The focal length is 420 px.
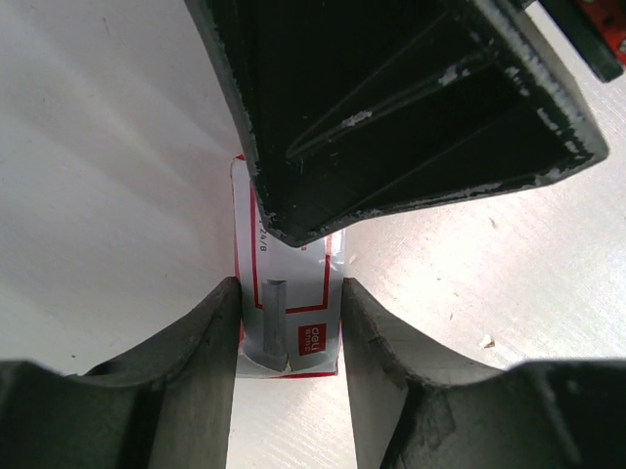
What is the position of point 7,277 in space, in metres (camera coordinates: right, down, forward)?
(-0.110, 0.016, 0.146)

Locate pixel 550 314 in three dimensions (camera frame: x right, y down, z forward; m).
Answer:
(0.089, 0.030, 0.161)

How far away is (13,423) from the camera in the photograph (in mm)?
32

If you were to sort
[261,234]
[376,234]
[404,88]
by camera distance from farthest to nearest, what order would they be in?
[376,234] → [261,234] → [404,88]

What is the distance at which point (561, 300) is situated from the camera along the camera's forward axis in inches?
6.29

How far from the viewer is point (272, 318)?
5.26 inches

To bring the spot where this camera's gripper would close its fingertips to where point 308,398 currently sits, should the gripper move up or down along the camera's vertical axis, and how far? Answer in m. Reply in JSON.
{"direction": "down", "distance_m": 0.045}

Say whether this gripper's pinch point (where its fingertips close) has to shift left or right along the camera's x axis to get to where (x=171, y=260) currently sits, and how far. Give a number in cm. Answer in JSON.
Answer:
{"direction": "left", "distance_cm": 4.2}

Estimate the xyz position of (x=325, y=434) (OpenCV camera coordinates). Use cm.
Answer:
(0.5, 7.9, 16.6)

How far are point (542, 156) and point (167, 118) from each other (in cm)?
11.4

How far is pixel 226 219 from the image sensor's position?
0.147m

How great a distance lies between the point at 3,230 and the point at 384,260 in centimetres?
13.5

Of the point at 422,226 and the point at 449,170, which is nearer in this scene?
the point at 449,170

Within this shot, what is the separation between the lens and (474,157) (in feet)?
0.239

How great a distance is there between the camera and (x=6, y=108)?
0.443ft

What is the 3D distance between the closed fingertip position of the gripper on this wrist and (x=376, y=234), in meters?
0.036

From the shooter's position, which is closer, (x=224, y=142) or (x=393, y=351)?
(x=393, y=351)

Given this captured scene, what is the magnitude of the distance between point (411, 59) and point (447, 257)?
101mm

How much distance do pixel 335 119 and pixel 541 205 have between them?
4.16 inches

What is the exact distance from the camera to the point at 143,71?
135mm

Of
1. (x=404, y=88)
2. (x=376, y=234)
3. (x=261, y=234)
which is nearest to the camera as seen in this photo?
(x=404, y=88)

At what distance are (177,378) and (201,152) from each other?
0.093 m

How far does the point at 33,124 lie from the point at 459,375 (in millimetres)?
148

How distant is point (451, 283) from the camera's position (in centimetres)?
15.6

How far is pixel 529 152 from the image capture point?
65mm

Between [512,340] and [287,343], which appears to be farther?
[512,340]

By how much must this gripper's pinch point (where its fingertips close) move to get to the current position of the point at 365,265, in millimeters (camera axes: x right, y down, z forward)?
(27, -8, 4)
